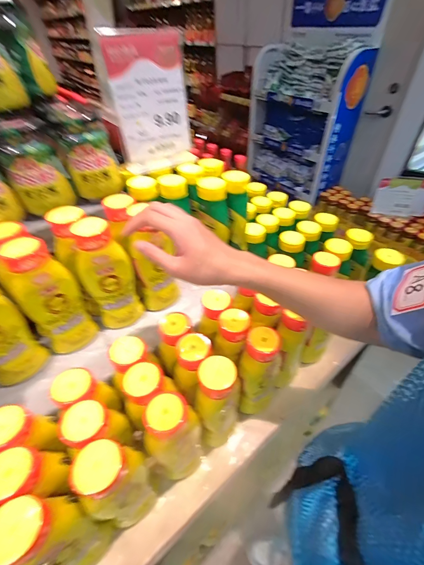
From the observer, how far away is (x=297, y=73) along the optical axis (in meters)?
1.479

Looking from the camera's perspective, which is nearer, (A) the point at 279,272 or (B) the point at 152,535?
(A) the point at 279,272

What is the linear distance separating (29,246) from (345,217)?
5.361ft

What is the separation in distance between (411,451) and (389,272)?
0.206 m

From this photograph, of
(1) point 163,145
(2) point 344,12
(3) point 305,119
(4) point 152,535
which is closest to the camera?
(4) point 152,535

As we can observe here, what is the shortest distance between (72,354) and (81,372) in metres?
0.124

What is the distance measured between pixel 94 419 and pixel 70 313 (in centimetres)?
18.4

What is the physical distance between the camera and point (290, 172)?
5.916 ft

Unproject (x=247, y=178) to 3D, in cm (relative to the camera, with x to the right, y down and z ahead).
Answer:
(7.4, -21.2, 52.9)

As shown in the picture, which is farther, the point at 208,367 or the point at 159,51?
the point at 159,51

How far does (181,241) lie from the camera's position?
0.311 metres

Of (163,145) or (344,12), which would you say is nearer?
(163,145)

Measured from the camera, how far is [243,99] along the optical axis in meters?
1.745

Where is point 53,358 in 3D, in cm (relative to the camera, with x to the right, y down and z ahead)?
(-28.2, 13.6, 50.1)

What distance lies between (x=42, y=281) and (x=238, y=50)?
2.340 meters

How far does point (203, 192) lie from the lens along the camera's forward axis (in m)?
0.506

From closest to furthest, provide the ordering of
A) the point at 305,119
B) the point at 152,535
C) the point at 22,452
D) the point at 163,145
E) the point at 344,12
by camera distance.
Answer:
the point at 22,452, the point at 152,535, the point at 163,145, the point at 344,12, the point at 305,119

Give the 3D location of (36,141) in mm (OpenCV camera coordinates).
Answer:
(-274, -223, 424)

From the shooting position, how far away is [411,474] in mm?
261

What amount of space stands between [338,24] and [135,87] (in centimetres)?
149.6

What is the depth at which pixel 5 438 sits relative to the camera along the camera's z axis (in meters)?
0.349

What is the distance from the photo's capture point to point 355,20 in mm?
1268

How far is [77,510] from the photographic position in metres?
0.343
